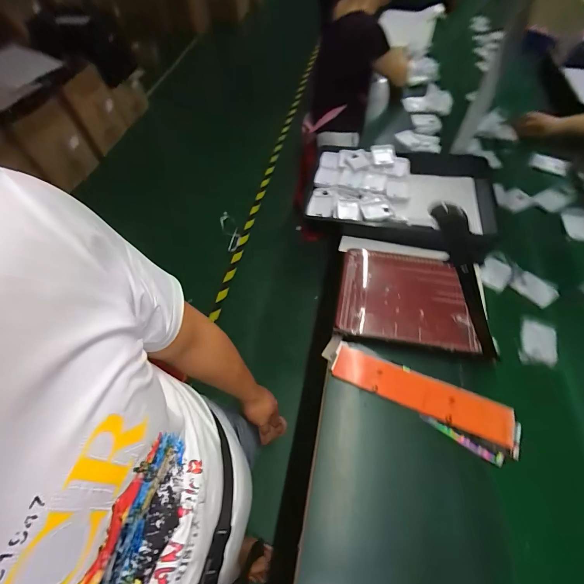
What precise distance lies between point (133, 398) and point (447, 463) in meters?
0.923

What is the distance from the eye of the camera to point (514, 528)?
0.730 meters

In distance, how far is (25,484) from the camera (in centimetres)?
16.0

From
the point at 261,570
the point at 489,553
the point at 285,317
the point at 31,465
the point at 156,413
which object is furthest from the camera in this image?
the point at 285,317

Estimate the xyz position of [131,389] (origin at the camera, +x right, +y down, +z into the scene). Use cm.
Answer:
(-12.0, 7.3, 22.8)

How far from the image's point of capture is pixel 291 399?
160.1 centimetres

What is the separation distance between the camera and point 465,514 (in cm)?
78.7

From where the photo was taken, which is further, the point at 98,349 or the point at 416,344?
the point at 416,344

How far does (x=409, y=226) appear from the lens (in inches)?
34.34

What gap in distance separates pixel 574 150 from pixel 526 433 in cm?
96.9

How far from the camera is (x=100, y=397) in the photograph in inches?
7.89

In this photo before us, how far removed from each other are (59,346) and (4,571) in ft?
0.362

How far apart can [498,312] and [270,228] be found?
1485 millimetres

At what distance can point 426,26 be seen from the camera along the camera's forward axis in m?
1.506

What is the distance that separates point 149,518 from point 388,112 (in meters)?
1.505

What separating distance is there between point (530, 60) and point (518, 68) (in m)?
0.037

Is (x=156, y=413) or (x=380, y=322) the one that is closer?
(x=156, y=413)

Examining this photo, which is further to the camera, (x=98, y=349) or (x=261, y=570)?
(x=261, y=570)

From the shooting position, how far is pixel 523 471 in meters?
0.772

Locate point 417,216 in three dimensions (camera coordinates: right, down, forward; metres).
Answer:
(0.389, -0.236, 0.949)

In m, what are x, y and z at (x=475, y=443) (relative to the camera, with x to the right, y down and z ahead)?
(0.369, 0.304, 0.616)

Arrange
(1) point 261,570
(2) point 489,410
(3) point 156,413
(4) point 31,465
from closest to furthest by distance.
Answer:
(4) point 31,465
(3) point 156,413
(2) point 489,410
(1) point 261,570

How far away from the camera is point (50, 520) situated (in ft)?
0.558
